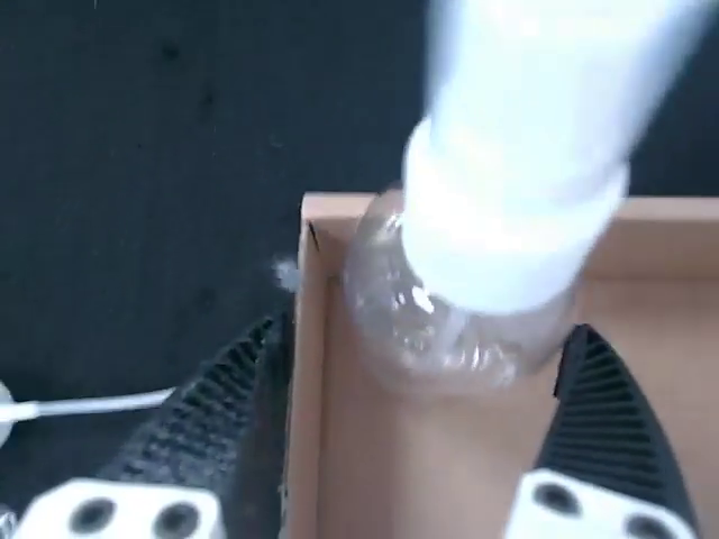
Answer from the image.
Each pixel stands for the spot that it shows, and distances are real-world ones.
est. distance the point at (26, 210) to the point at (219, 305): 8 cm.
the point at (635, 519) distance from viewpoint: 7 cm.
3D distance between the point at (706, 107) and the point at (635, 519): 16 cm.
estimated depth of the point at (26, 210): 19 cm.
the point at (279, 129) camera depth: 19 cm.
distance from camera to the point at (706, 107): 18 cm.
